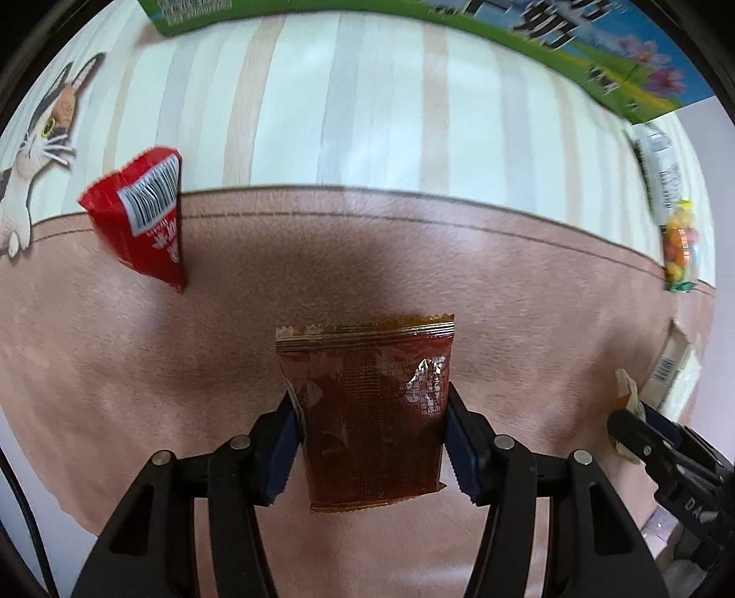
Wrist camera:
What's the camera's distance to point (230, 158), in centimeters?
10.1 centimeters
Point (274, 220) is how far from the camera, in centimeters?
11.2 centimeters
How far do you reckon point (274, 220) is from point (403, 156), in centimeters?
6.2 centimeters
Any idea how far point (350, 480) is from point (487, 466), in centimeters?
5.4 centimeters
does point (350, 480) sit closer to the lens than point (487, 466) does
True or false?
false
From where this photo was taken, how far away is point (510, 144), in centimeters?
10.8 centimeters
